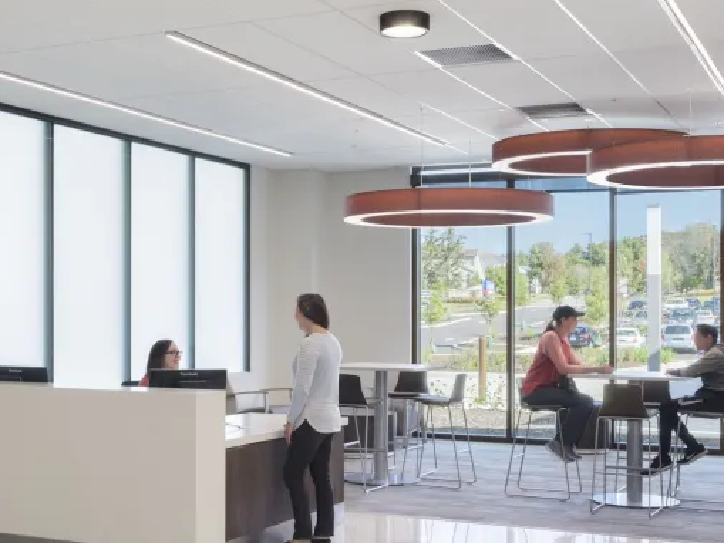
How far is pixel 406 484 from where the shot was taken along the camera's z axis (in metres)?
9.56

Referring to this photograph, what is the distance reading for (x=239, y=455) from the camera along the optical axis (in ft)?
21.0

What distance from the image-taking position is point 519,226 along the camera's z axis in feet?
44.1

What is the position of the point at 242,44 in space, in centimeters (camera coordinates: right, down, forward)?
(-82, -155, 737)

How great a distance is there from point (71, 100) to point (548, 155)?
158 inches

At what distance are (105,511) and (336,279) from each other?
7.81 meters

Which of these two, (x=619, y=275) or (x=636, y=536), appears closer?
(x=636, y=536)

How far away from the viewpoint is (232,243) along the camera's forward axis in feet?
42.0

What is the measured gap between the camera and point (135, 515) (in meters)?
6.14

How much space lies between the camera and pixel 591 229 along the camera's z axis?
13.0 metres

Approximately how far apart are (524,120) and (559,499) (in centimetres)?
350

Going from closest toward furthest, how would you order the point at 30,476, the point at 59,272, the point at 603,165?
the point at 30,476 → the point at 603,165 → the point at 59,272

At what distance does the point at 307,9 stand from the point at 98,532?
336cm

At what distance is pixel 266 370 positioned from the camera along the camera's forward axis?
13.4m

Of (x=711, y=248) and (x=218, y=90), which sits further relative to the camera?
(x=711, y=248)

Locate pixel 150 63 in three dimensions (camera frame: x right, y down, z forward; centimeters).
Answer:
(-155, -152, 789)

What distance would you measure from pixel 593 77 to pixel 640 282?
196 inches

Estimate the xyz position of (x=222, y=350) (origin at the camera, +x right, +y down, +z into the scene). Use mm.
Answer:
(-1634, 925, 12568)

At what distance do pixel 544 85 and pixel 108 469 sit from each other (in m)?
4.55

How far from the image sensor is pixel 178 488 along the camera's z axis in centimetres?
601

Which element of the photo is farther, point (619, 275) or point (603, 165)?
point (619, 275)

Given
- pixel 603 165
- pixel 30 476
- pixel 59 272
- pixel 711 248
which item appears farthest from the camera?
pixel 711 248

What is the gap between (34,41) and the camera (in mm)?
7274
